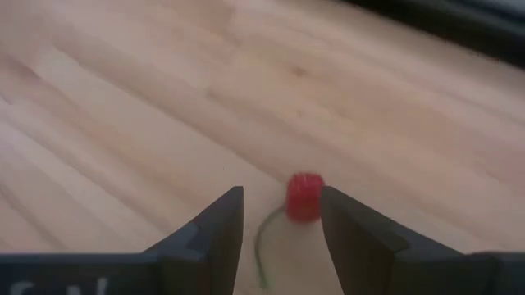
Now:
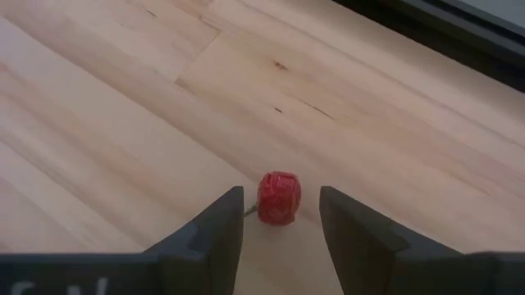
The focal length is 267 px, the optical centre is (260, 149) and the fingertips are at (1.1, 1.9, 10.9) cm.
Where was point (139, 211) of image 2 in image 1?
[173, 212]
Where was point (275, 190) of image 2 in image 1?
[301, 190]
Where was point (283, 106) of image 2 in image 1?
[305, 109]
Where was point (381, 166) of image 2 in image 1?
[404, 163]
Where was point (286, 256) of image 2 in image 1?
[314, 252]
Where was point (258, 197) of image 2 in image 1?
[286, 197]
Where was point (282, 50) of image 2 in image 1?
[301, 56]
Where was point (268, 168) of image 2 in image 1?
[294, 169]
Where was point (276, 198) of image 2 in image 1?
[303, 197]
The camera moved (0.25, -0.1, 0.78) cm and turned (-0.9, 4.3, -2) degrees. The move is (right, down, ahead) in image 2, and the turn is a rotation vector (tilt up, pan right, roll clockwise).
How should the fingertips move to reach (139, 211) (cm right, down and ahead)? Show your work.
Same point in image 1: (173, 212)
Lens distortion: small, but the parallax is too slight for a reliable depth
Depth ≈ 13.1 cm
Right of the camera = (x - centre x) × depth / focal length = (139 - 260) × 13.1 / 267 = -5.9 cm
Down from the camera = (y - centre y) × depth / focal length = (211 - 149) × 13.1 / 267 = 3.0 cm
Offset = (right, down, depth) - fingertips = (-5.9, 3.0, 13.1) - (1.1, 1.9, 10.9) = (-7.0, 1.1, 2.2) cm
Between the fingers? no
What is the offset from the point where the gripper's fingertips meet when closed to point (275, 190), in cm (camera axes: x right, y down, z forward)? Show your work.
Same point in image 1: (301, 190)
Lens distortion: small
Corrected for the turn = (301, 190) rotated by (0.9, -4.3, 2) degrees = (279, 186)
Shift in x = 279 - 275 = 4 px, too small to triangulate
Depth ≈ 11.7 cm
Right of the camera = (x - centre x) × depth / focal length = (275 - 260) × 11.7 / 267 = 0.7 cm
Down from the camera = (y - centre y) × depth / focal length = (190 - 149) × 11.7 / 267 = 1.8 cm
Offset = (right, down, depth) - fingertips = (0.7, 1.8, 11.7) - (1.1, 1.9, 10.9) = (-0.4, -0.1, 0.8) cm
Between the fingers? maybe
